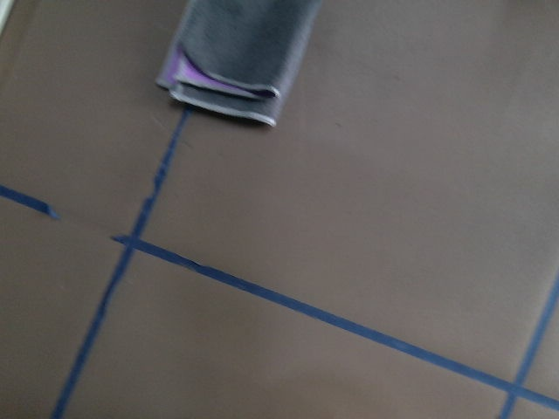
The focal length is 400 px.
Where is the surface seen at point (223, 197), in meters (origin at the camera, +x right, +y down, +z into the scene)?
(-0.055, -0.010, 0.389)

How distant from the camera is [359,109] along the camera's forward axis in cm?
39.1

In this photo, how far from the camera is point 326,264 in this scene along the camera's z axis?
39.2 cm

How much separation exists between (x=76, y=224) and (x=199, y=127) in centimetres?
15.0

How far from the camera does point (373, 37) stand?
1.286ft

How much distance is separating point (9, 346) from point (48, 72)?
10.48 inches

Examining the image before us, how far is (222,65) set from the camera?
378mm

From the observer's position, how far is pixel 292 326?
391 millimetres

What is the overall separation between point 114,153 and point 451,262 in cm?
34.2

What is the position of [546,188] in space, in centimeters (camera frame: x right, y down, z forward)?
(26.1, -2.0, 39.5)

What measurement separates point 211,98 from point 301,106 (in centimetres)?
8.6

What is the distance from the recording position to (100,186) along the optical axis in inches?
15.23

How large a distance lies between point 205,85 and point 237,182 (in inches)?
3.74

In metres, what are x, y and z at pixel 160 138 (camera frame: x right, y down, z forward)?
(-0.116, -0.067, 0.388)

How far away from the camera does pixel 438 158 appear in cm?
39.3

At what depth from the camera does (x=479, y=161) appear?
1.292 feet

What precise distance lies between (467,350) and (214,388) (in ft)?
0.816

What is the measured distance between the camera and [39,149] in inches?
15.19
